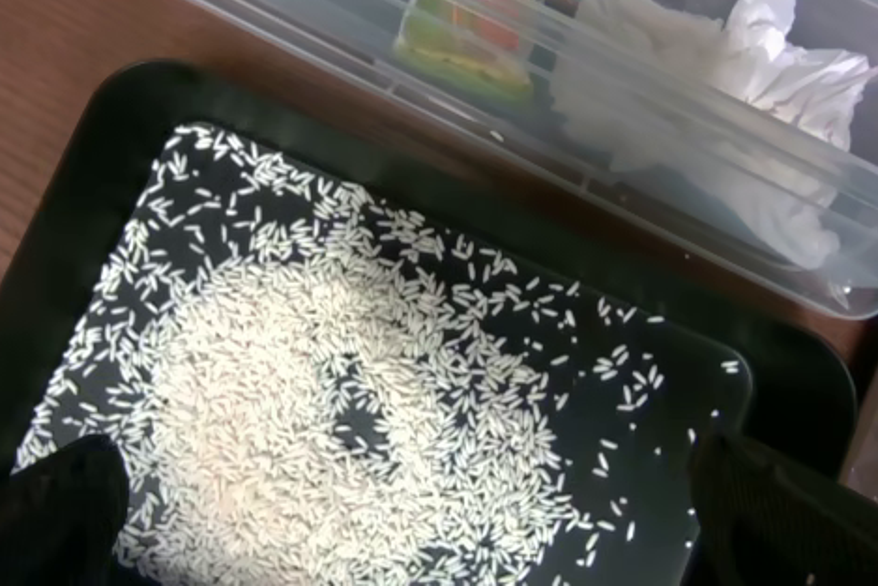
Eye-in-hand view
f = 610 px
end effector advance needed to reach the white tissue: 140 millimetres.
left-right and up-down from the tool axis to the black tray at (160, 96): Left 87 millimetres / up 26 millimetres.
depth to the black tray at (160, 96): 219 millimetres.
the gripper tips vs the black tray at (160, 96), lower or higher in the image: Lower.
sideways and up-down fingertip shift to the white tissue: Right 137 millimetres / up 33 millimetres.
